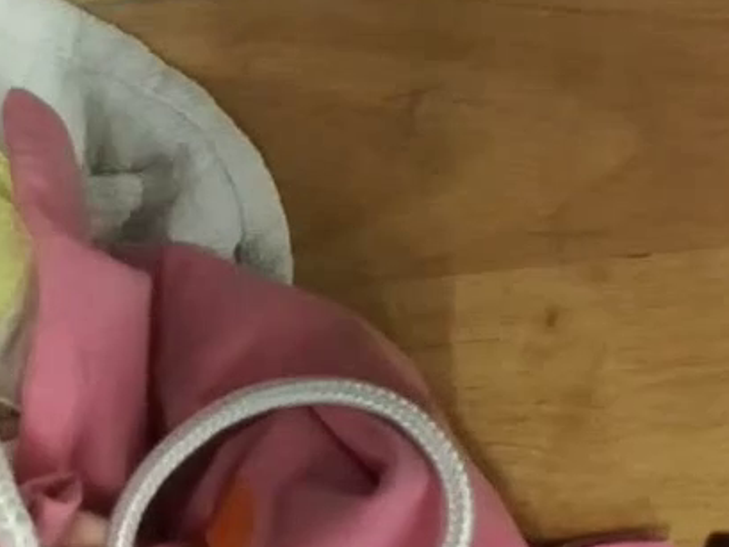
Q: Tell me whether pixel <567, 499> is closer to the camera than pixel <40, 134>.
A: No
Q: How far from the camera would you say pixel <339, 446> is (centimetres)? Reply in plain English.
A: It's about 29.9 centimetres away.
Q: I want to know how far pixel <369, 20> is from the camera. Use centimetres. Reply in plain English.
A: Depth: 33.1 centimetres.
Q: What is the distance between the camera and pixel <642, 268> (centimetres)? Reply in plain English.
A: I'd estimate 35.3 centimetres.
